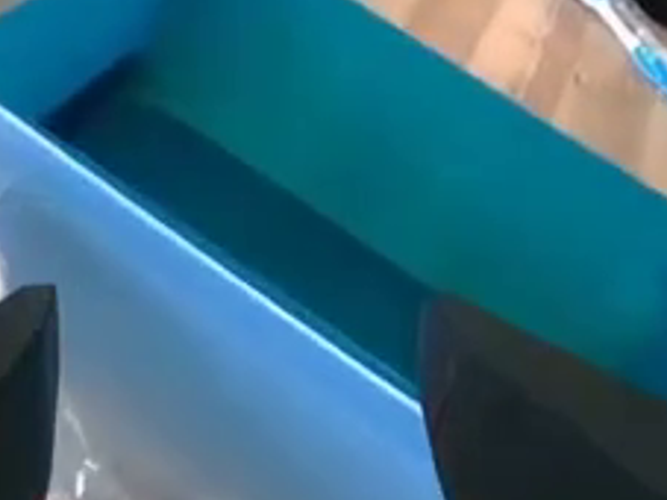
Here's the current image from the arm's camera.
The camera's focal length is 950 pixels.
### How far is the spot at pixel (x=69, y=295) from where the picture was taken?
Approximately 20.7 cm.

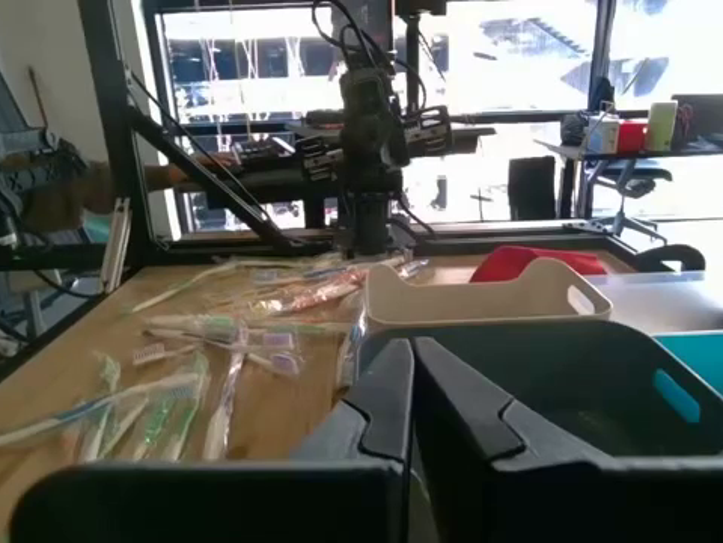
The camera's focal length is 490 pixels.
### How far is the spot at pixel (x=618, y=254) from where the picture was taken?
Approximately 70.9 cm.

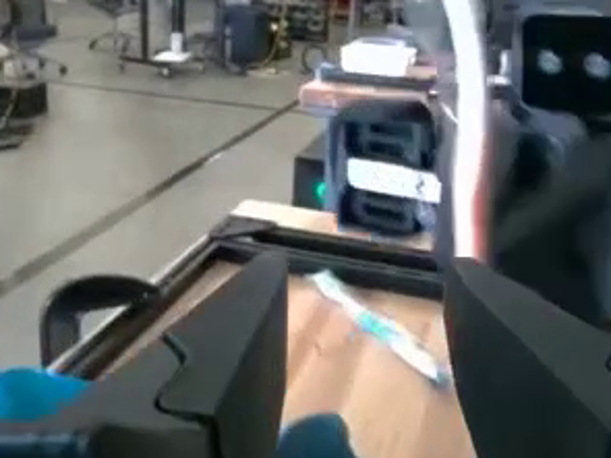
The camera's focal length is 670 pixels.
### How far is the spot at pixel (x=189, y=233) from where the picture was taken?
Approximately 300.5 cm.

